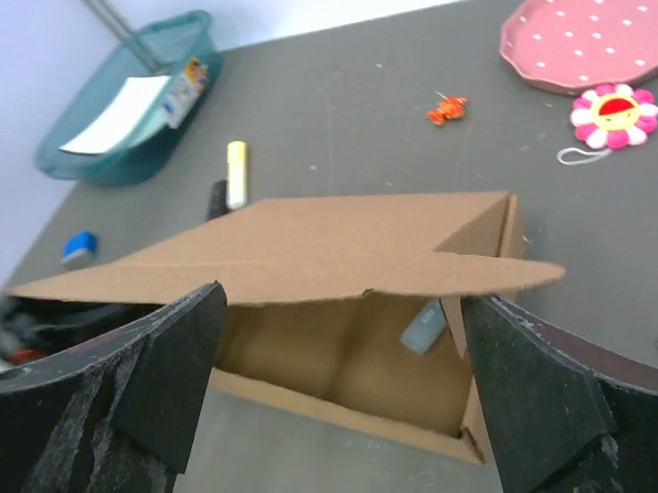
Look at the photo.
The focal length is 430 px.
With the camera's rightward direction counted as positive, is the sideways correction the gripper needs to line up with the flower toy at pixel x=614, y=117 positive or negative? Positive
Is the statement 'the flower toy is to the right of the gripper, as the camera sees it' true or false? True
